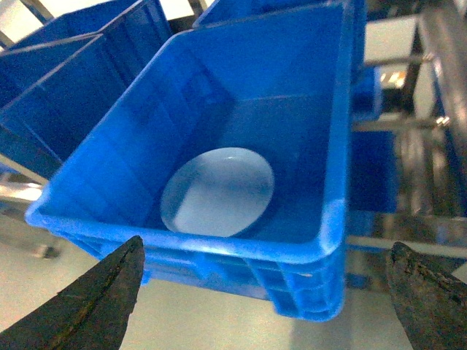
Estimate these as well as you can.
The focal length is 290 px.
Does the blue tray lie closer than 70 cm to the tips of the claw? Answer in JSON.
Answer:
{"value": true}
